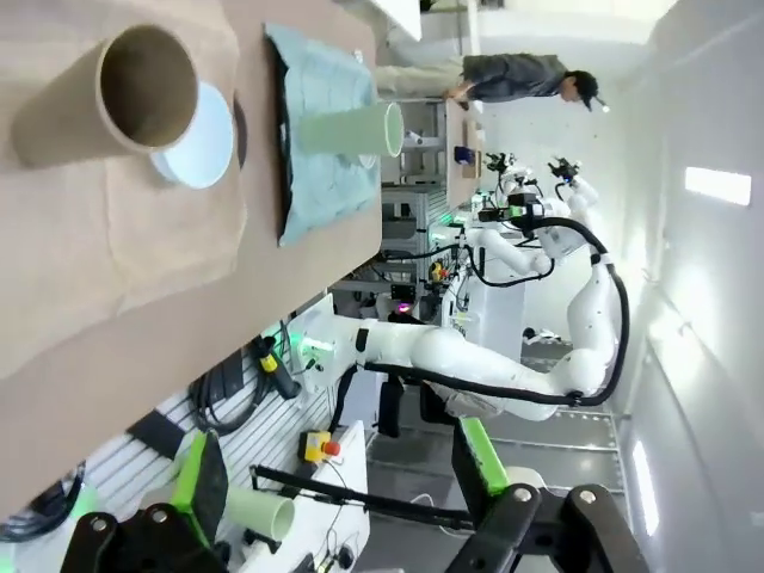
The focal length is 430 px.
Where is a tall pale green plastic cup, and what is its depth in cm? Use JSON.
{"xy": [370, 130], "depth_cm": 63.7}
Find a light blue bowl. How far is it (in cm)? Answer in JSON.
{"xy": [197, 160], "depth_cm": 41.1}
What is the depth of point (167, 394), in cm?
47.0
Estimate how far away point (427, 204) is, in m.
2.363
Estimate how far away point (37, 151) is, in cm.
24.6
